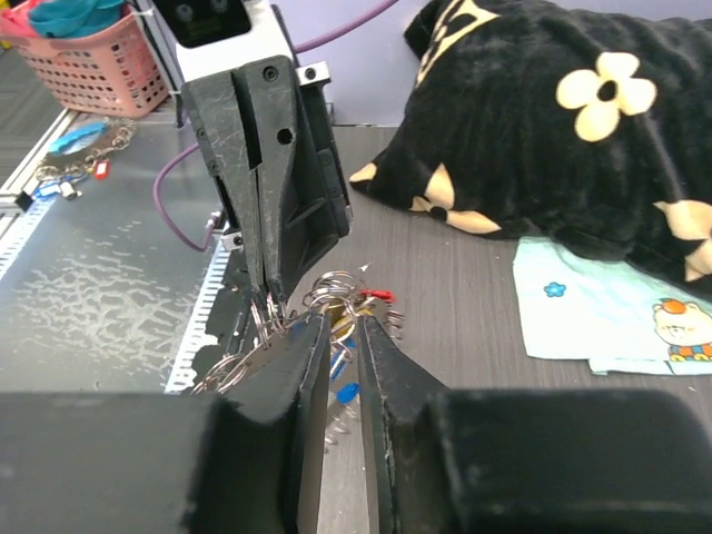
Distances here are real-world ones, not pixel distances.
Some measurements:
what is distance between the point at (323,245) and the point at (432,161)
Around 39.7 centimetres.
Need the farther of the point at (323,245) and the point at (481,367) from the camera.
That would be the point at (481,367).
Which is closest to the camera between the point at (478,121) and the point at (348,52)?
The point at (478,121) is the nearer one.
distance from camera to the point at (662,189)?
It's about 48.2 centimetres away.
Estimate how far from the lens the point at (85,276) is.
The depth is 66.5 centimetres.
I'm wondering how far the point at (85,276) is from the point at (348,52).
Looks like 57.6 centimetres.
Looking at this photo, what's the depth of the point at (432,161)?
Around 59.3 centimetres.
